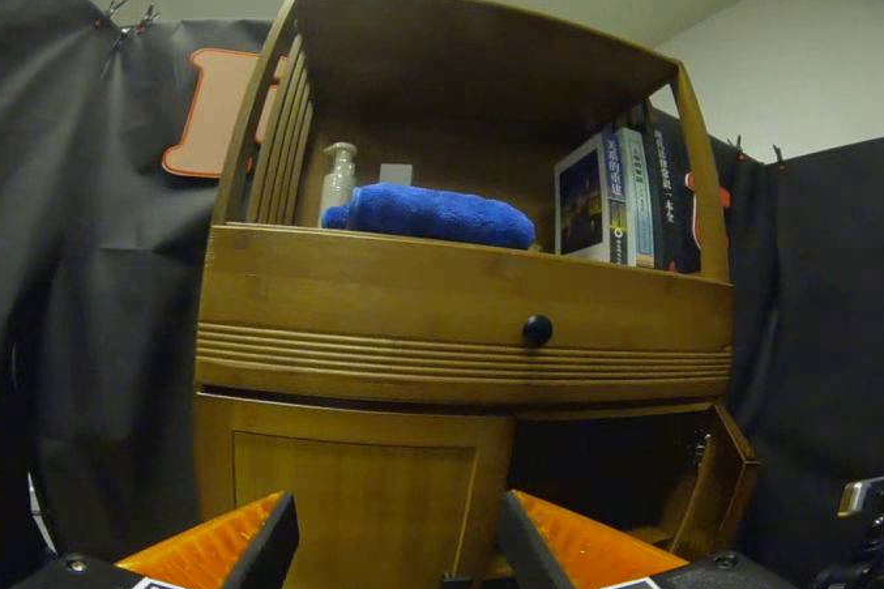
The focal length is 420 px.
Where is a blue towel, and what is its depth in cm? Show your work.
Position in the image: (435, 214)
Opposite edges: (345, 203), (533, 225)
Size in pixels = √((533 - 345)² + (225 - 203)²) = 189 px
Real size ≈ 17.4 cm
Depth = focal length · real size / size in pixels = 420 · 17.4 / 189 = 38.7 cm
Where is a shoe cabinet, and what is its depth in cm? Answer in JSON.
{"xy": [468, 327], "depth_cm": 31.4}
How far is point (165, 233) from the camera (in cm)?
60.3
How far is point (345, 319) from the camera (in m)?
0.306
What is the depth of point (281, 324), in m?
0.301
